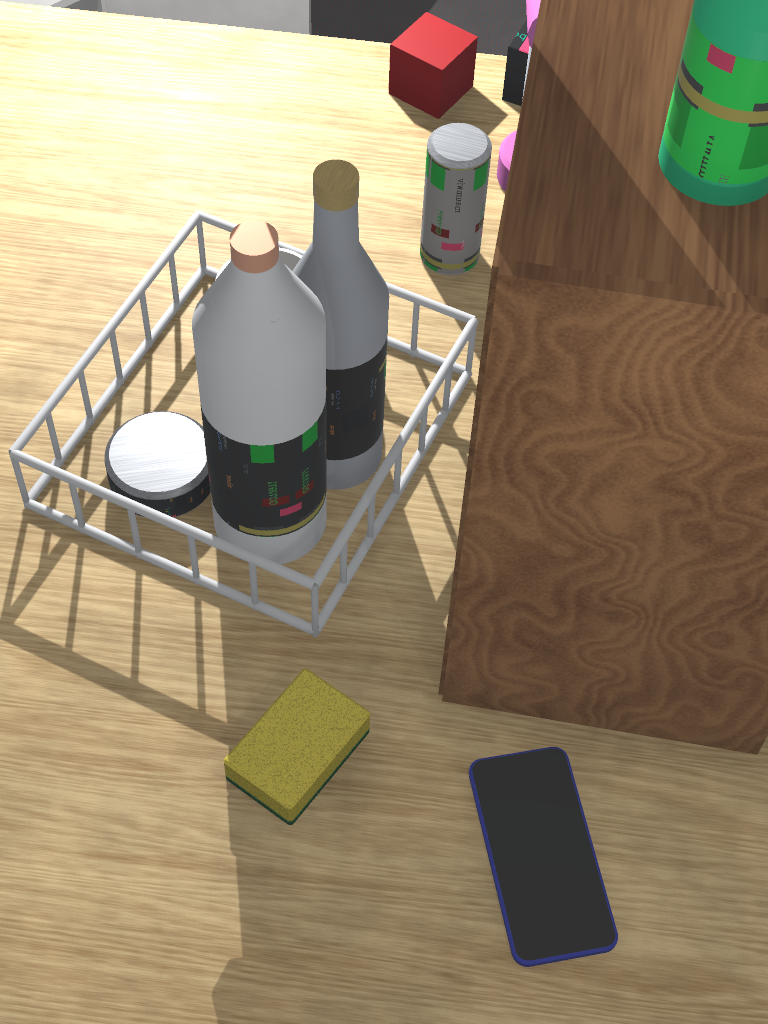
Depth-wise, the can at (454, 197) exceeds the phone at (542, 857) by 8.8 inches.
From pixel (9, 674) to the bottle at (263, 399) it is 11.6 inches.
The distance of pixel (505, 134) from the phone at (542, 857) is about 28.3 inches.
Measured point to point, the sponge at (297, 746) and the can at (454, 197) are 19.1 inches apart.
